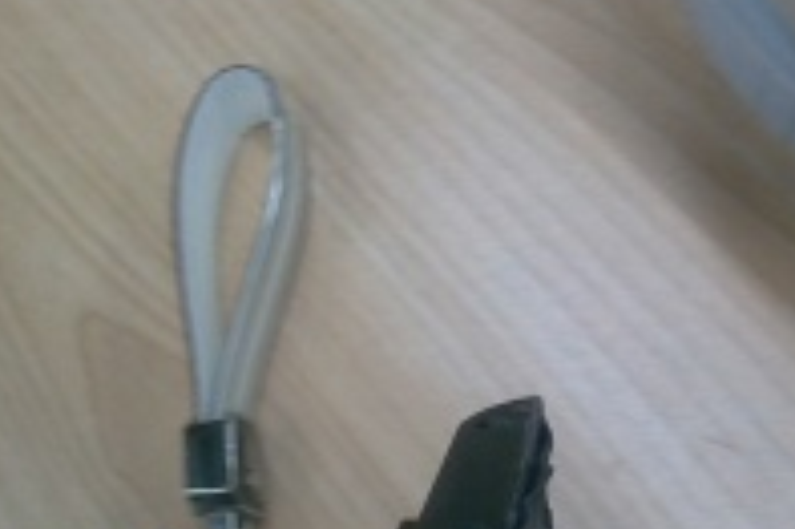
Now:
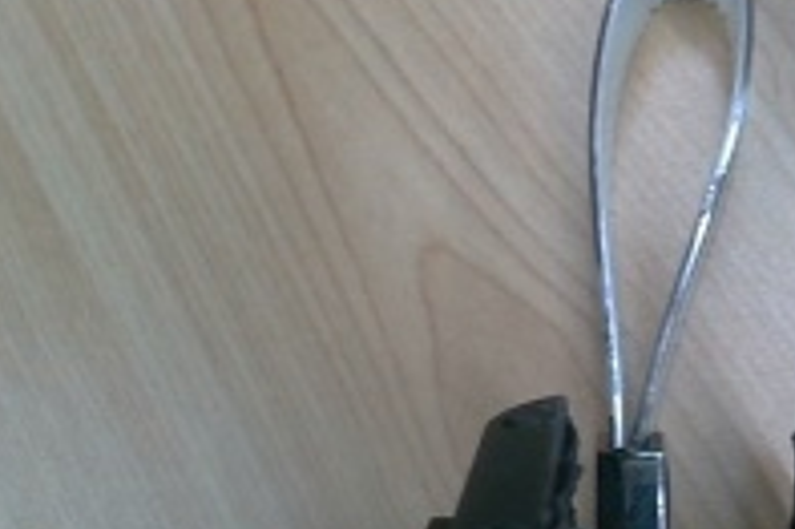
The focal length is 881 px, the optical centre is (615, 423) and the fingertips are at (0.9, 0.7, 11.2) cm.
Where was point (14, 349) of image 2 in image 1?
out of view
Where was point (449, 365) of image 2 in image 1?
[103, 397]
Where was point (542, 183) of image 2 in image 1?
[168, 262]
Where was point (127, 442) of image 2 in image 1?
out of view
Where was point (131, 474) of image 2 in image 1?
out of view
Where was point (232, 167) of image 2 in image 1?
out of view
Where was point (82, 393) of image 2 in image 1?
out of view
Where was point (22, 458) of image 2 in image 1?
out of view
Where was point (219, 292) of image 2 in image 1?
out of view
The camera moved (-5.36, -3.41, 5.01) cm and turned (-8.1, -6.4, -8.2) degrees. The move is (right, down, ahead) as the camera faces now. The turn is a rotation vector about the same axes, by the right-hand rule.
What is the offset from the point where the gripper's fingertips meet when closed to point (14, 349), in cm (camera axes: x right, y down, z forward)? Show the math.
Match in image 1: out of view, so can't triangulate
Estimated depth ≈ 13.1 cm
Right of the camera = (x - centre x) * depth / focal length = (14 - 615) * 13.1 / 881 = -8.9 cm
Down from the camera = (y - centre y) * depth / focal length = (349 - 423) * 13.1 / 881 = -1.1 cm
Offset = (right, down, depth) - fingertips = (-8.9, -1.1, 13.1) - (0.9, 0.7, 11.2) = (-9.8, -1.8, 1.9) cm
Would closing now pinch that exact spot? no
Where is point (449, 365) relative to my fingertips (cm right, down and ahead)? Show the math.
Match in image 1: (103, 397)
Lens distortion: small
Corrected for the turn = (103, 397) rotated by (8.1, 6.4, 8.2) degrees = (236, 212)
Disparity in x = 236 - 449 = -213 px
Pixels from centre = 236 - 615 = -379 px
Depth = (focal length * move right - pixels from centre * move ahead) / disparity = (881 * (-5.36) - (-379) * 5.01) / (-213) = (-4722.16 - (-1898.79)) / (-213) = -2823.37 / (-213) = 13.3 cm
Right of the camera = (x - centre x) * depth / focal length = (449 - 615) * 13.3 / 881 = -2.5 cm
Down from the camera = (y - centre y) * depth / focal length = (365 - 423) * 13.3 / 881 = -0.9 cm
Offset = (right, down, depth) - fingertips = (-2.5, -0.9, 13.3) - (0.9, 0.7, 11.2) = (-3.4, -1.6, 2.1) cm
Would closing now pinch that exact spot? no
